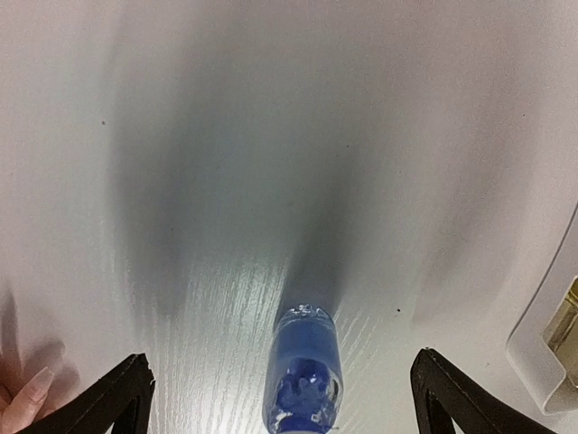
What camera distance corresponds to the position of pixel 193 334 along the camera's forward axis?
113mm

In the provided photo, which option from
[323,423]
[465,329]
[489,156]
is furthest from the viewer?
[465,329]

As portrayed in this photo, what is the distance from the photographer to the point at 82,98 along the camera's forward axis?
3.35 inches

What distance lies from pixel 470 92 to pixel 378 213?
0.050 m

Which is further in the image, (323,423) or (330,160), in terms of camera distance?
(330,160)

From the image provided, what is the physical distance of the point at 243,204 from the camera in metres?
0.095

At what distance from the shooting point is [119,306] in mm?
111

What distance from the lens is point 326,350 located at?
3.17 inches

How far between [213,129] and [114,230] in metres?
0.051

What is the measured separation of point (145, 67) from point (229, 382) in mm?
126

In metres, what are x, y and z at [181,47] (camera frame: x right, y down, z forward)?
(-0.030, -0.051, 0.080)

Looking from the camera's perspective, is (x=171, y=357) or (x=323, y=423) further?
(x=171, y=357)

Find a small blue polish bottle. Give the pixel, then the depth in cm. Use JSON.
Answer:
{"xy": [305, 375], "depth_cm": 7.0}

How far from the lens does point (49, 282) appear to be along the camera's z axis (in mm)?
110

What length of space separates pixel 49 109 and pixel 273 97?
3.25 inches

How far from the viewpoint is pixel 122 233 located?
100mm

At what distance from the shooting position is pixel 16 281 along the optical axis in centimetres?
11.2

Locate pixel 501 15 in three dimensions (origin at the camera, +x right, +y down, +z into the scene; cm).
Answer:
(7.3, -6.7, 7.0)
